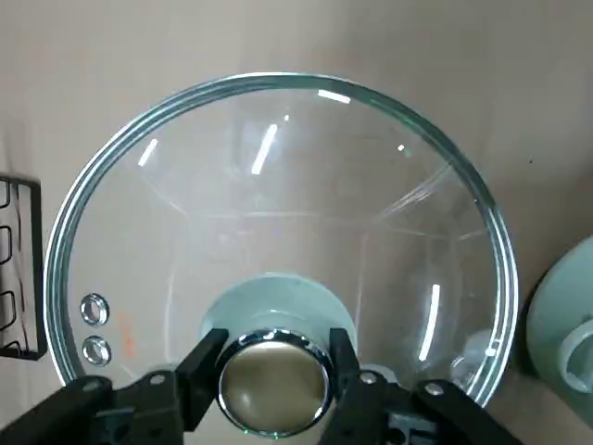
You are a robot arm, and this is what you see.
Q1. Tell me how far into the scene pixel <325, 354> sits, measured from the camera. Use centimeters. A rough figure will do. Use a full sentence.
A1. The z-distance from the camera to pixel <325, 354> is 13cm.

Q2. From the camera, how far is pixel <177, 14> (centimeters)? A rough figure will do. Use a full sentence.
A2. Seen from the camera, pixel <177, 14> lies at a depth of 35cm.

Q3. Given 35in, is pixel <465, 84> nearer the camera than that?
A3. yes

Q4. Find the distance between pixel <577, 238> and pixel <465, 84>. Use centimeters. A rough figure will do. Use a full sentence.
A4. The direct distance between pixel <577, 238> and pixel <465, 84> works out to 22cm.

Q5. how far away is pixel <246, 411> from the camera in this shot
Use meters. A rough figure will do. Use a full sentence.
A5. The estimated depth of pixel <246, 411> from the camera is 0.13m.

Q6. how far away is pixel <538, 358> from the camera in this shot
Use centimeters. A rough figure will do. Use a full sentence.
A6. The z-distance from the camera to pixel <538, 358> is 39cm.

